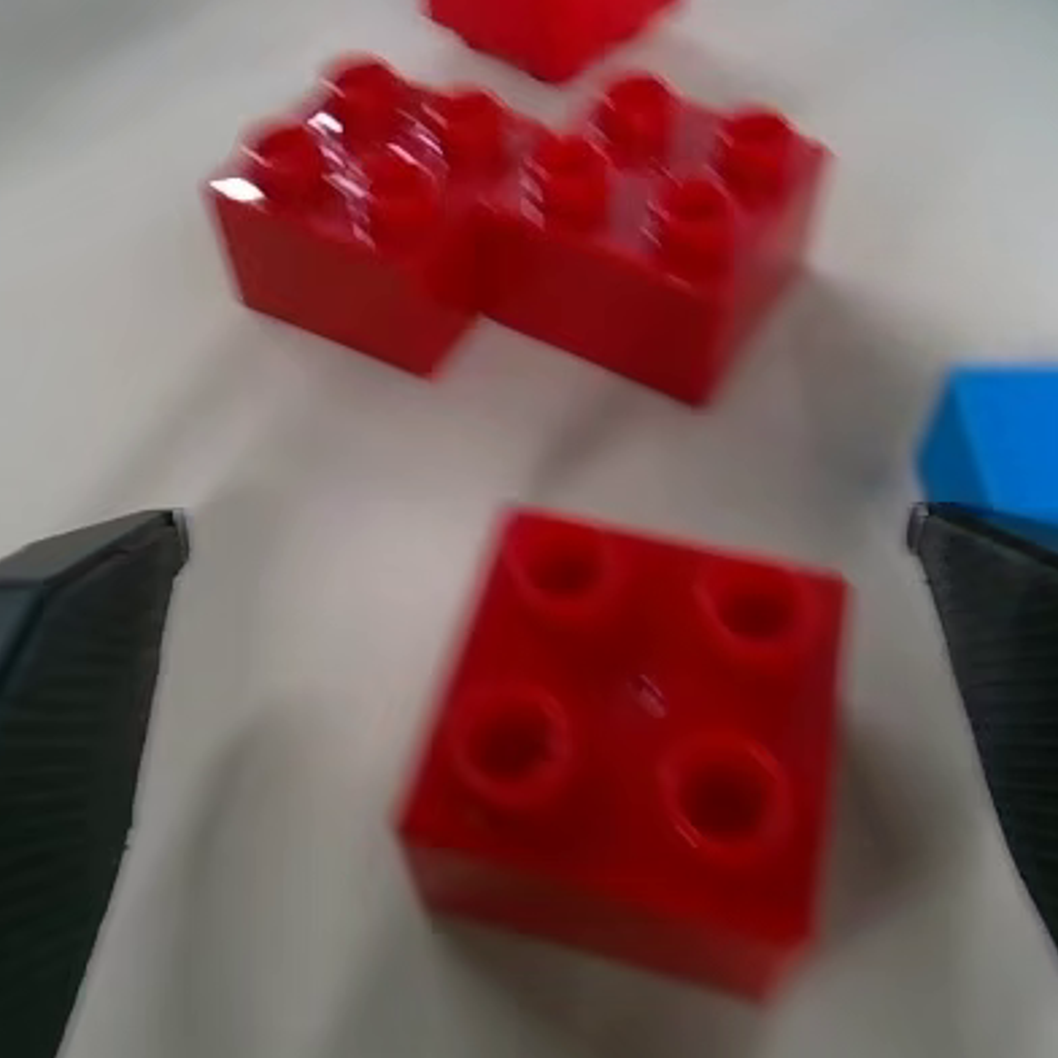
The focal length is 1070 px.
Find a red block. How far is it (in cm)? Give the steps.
Pixel: (616, 797)
Edge pixels: (590, 951), (678, 542)
Apparent size = √((678 - 590)² + (951 - 542)²) = 418 px
True size ≈ 3.5 cm
Distance = focal length · true size / apparent size = 1070 · 3.5 / 418 = 9.0 cm
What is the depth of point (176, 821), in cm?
10.2
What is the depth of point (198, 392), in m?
0.140
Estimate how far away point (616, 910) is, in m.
0.081
